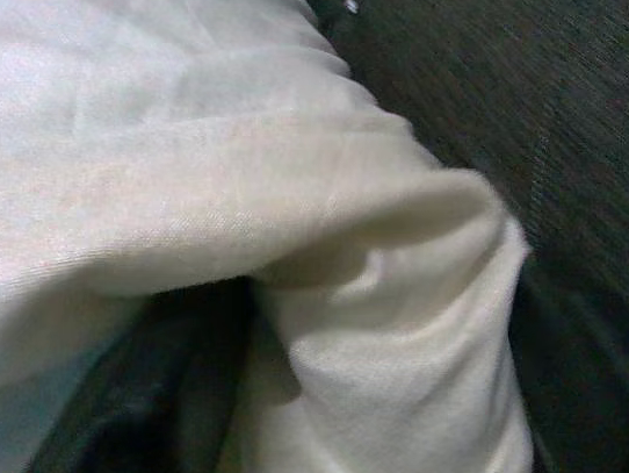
1. Please tell me the depth of the point at [478, 238] as seen from the camera.
around 3.0in
2. Please tell me the depth of the point at [411, 263] as seen from the camera.
around 2.8in
3. Please tell me the depth of the point at [458, 402] as seen from the camera.
around 2.6in
4. Please tell me the depth of the point at [400, 28] as seen from the camera.
around 10.9in
5. Please tell me the depth of the point at [363, 400] as seen from the camera.
around 2.6in
6. Please tell me the depth of the point at [31, 196] as seen from the camera.
around 2.7in
